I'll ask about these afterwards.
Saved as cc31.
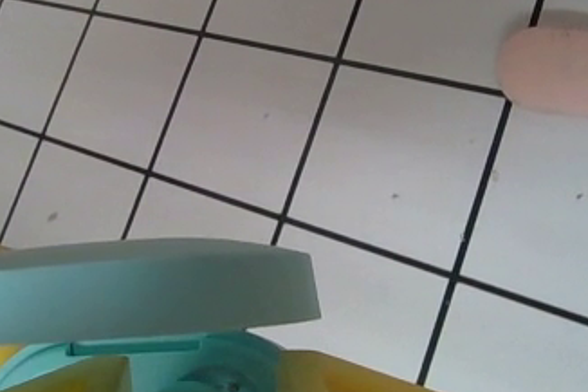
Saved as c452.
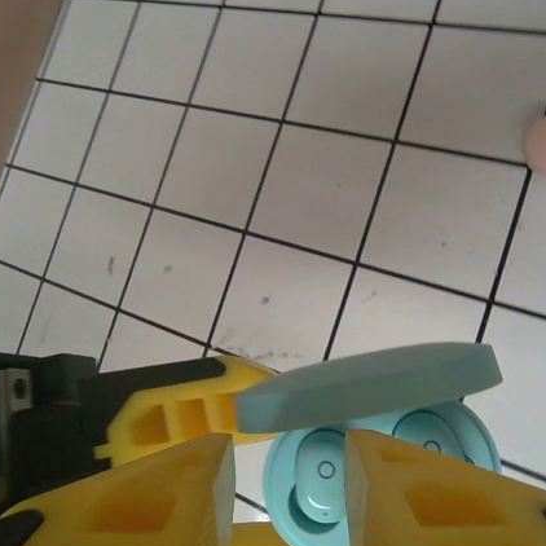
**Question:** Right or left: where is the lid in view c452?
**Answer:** right

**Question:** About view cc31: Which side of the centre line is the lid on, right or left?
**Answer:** left

